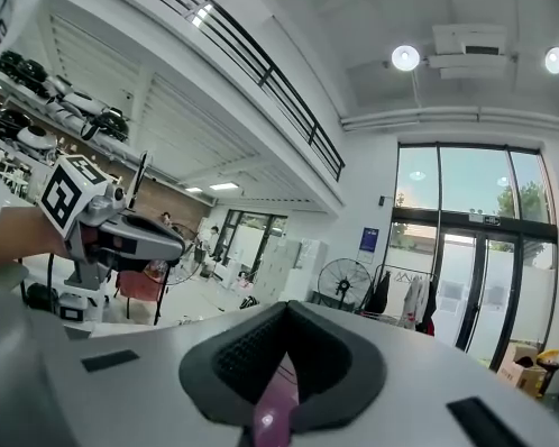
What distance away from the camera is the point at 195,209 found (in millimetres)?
6141

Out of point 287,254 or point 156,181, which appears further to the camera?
point 156,181

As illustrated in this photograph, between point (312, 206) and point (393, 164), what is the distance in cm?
206.6

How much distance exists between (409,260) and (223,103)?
3.626 meters

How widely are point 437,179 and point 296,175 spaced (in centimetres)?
293.2

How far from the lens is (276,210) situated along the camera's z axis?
15.926ft

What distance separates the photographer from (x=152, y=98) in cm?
176.7

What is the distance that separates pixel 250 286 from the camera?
4.305 meters

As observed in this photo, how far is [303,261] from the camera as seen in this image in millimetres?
3294

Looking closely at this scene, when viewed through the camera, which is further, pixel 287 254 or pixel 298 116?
pixel 287 254

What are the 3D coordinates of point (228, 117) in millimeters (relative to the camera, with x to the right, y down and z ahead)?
(-560, -1137, 1623)

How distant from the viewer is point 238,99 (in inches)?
60.96

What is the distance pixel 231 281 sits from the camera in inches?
185.36

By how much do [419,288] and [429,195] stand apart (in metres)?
1.861

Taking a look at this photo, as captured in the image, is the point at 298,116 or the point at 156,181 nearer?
the point at 298,116

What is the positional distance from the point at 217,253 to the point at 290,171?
4372 mm

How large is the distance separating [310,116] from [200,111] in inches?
73.06

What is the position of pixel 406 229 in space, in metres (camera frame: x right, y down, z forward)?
(2.425, 0.124, 2.756)

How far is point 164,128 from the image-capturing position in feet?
8.292

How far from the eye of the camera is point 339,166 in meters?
3.774

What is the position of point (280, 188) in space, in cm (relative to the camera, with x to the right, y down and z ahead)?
(1.0, -81.8, 387.1)

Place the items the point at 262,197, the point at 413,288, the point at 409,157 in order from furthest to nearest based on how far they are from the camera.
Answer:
the point at 262,197, the point at 409,157, the point at 413,288

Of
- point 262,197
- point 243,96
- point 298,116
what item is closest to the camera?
point 243,96
